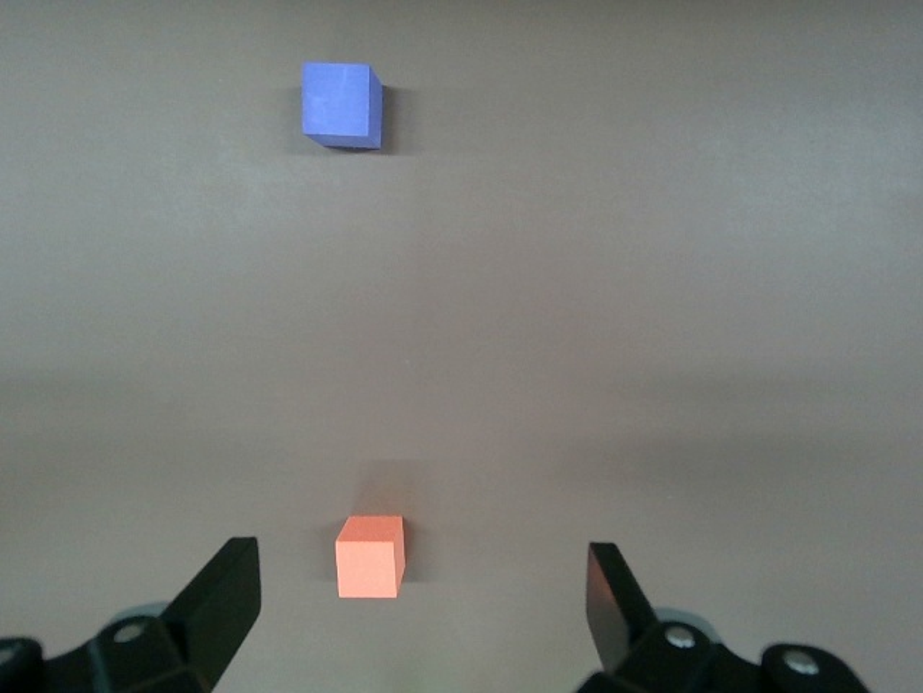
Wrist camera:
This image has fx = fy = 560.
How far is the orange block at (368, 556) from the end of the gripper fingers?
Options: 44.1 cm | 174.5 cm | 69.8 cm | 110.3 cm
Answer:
44.1 cm
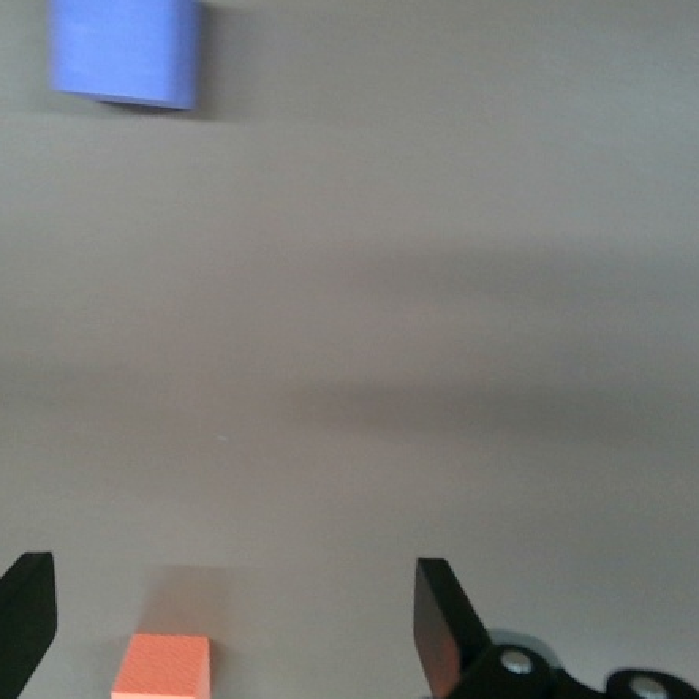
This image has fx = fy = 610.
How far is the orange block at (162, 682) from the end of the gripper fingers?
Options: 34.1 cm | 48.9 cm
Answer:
34.1 cm
